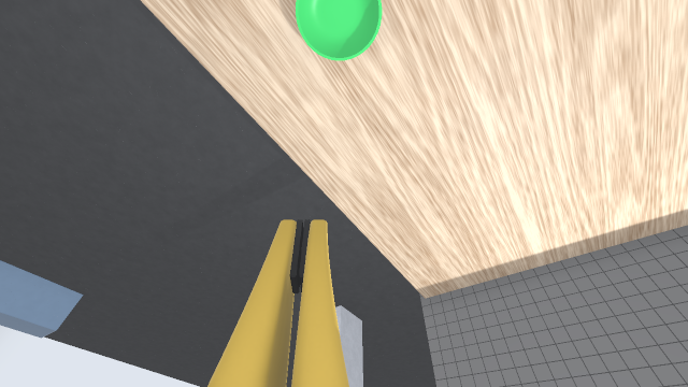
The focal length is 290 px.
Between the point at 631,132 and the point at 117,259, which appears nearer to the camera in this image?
the point at 631,132

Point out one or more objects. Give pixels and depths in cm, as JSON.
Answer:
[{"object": "bowl", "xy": [339, 26], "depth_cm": 32.3}]

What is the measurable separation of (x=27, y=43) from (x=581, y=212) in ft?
6.193

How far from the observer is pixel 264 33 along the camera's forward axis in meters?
0.334

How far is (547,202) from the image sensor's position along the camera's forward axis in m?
0.497

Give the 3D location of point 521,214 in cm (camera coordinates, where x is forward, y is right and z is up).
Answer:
(51.8, 32.0, -3.8)

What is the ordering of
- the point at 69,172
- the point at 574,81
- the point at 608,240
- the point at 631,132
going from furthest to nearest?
the point at 69,172 > the point at 608,240 > the point at 631,132 > the point at 574,81

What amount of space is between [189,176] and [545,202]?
5.258ft

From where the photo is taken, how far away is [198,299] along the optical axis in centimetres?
247.7

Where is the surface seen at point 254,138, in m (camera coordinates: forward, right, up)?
(1.395, -0.435, 0.268)

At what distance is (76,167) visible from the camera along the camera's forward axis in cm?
154.5

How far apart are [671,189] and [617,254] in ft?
0.493

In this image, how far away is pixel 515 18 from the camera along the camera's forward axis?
317mm

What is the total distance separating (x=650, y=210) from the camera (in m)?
0.502

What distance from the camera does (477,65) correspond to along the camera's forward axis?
350 millimetres

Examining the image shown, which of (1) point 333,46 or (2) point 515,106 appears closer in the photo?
(1) point 333,46

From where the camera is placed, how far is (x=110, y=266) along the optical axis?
2171mm

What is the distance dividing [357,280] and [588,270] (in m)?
1.760
